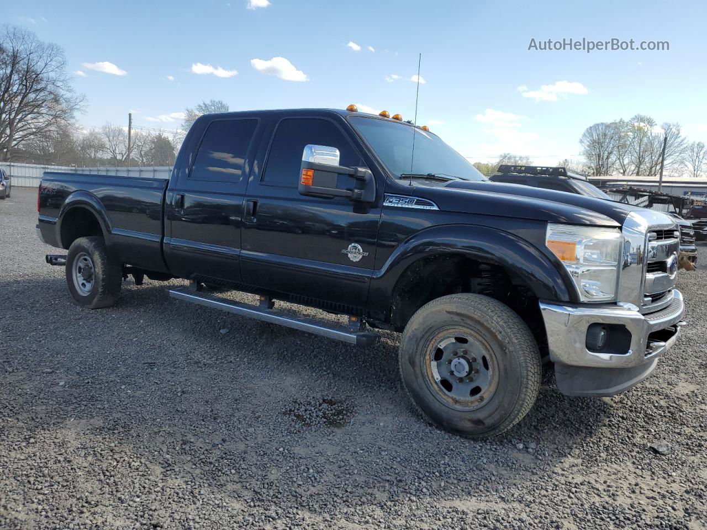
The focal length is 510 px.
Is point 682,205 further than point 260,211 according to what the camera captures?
Yes

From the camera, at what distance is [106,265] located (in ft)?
17.4

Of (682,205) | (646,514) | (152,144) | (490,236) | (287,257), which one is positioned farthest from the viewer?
(152,144)

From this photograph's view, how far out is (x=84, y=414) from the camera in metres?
3.15

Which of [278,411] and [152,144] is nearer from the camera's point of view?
[278,411]

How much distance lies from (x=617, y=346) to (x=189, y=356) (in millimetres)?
3200

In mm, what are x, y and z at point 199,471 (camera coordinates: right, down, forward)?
(-780, 1049, 2605)

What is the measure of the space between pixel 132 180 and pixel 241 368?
2265 millimetres

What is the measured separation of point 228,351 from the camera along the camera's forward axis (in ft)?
14.7

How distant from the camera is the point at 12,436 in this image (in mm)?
2855

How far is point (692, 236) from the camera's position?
9.55m

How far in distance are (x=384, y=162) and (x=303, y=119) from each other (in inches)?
33.7

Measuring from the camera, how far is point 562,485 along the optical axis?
265 centimetres

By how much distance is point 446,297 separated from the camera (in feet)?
10.4

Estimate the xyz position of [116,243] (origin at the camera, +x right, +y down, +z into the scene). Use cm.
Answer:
(-238, -22, 516)

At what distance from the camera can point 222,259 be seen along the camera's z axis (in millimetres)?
4277

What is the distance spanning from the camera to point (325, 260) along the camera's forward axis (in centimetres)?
368

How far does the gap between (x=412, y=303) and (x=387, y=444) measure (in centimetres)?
100

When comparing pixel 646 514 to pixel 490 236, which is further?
pixel 490 236

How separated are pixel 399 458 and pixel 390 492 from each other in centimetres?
32

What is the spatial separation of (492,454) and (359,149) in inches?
85.2

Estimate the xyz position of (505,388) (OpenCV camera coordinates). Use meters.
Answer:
(0.86, 0.70, 2.91)

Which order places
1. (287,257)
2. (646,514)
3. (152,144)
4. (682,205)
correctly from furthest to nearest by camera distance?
(152,144)
(682,205)
(287,257)
(646,514)
